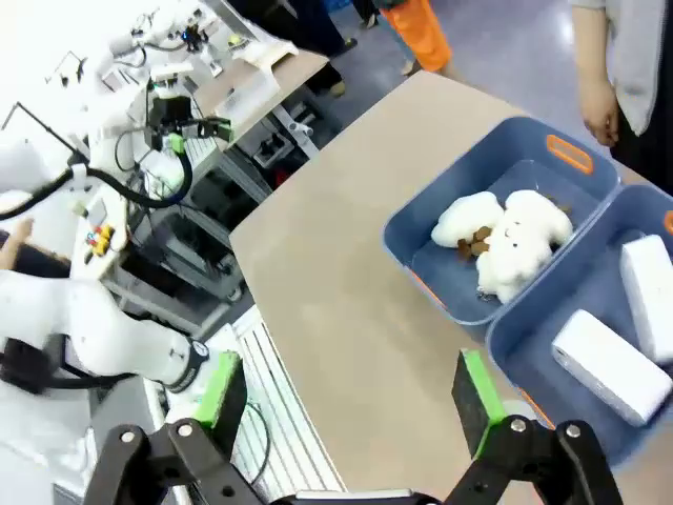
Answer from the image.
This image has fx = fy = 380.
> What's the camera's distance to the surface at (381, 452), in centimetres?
~43.7 cm
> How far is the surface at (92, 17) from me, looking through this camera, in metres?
~2.777 m
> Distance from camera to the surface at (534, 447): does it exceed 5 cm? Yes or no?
yes
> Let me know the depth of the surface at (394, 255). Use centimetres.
~49.9 cm
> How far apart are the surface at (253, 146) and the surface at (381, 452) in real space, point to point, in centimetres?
~222.2 cm
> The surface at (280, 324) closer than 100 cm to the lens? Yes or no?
yes
